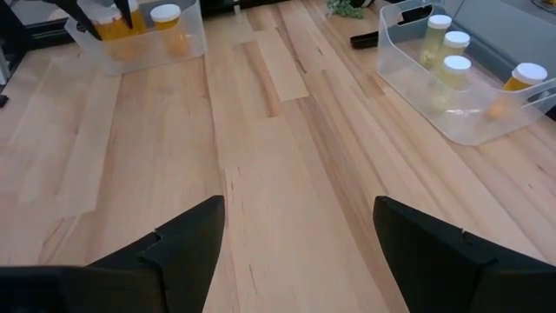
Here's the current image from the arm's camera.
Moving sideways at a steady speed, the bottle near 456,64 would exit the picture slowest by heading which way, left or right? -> left
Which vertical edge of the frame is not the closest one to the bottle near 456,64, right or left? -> left
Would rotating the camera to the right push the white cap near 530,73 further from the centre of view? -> no
